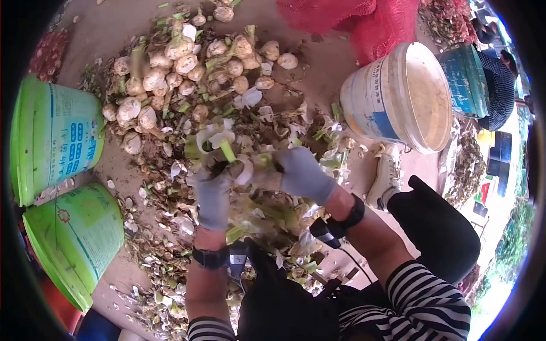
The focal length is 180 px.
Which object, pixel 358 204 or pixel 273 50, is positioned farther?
pixel 273 50

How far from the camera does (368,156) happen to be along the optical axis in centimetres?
51.8

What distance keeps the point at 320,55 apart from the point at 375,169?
416mm

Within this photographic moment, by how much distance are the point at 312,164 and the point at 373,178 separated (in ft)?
1.319

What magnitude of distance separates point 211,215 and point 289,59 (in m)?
0.390

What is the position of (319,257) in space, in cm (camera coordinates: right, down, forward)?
(16.0, 33.6, 55.0)

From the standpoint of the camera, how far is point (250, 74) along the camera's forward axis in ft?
1.316

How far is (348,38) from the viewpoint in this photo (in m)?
0.423

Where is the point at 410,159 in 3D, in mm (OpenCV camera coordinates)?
(578, -23, 583)

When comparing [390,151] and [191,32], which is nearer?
[191,32]

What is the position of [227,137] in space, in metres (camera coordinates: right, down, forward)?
(-0.082, -0.047, 0.295)

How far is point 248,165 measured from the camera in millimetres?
291

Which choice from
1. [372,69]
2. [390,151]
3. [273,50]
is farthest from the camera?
[390,151]

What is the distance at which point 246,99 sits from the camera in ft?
1.276

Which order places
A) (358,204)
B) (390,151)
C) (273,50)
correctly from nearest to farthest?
(358,204), (273,50), (390,151)

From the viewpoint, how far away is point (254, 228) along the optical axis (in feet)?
1.156

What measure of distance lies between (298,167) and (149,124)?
1.102ft

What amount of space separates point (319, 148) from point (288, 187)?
9.71 inches

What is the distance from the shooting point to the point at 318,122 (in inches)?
18.17

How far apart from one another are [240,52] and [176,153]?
0.296 metres

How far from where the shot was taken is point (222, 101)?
407 millimetres

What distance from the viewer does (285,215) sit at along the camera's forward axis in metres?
0.345
